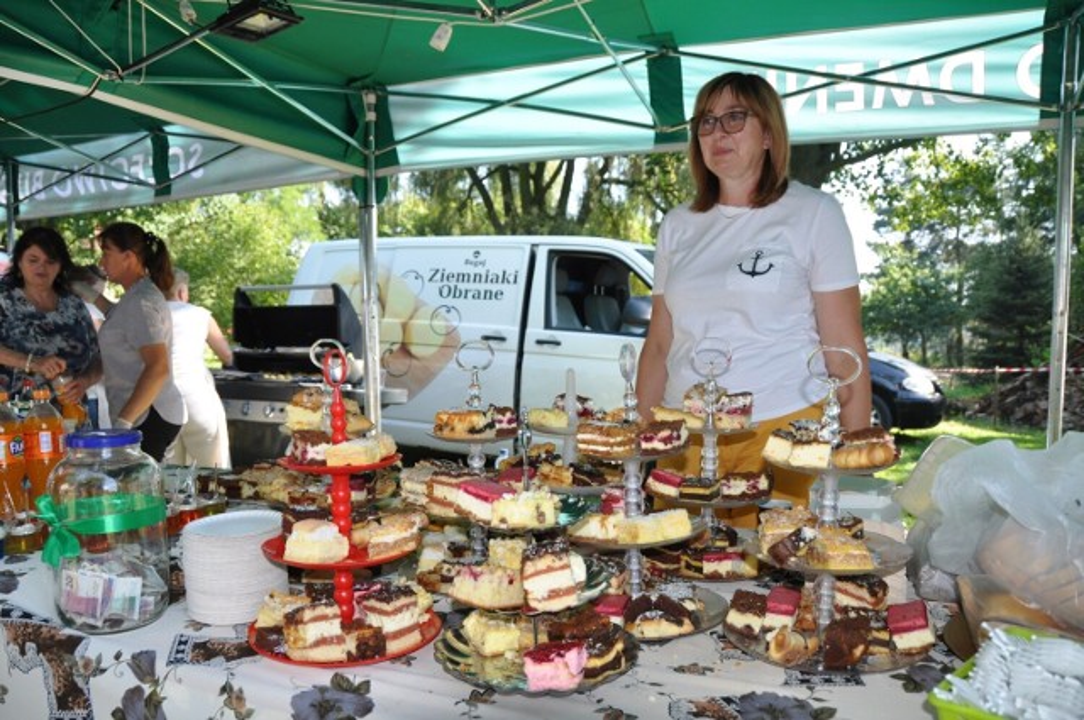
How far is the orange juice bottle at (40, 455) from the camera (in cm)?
264.8
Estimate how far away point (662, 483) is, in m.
2.195
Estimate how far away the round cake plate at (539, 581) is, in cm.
163.0
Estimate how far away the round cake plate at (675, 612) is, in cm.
180.5
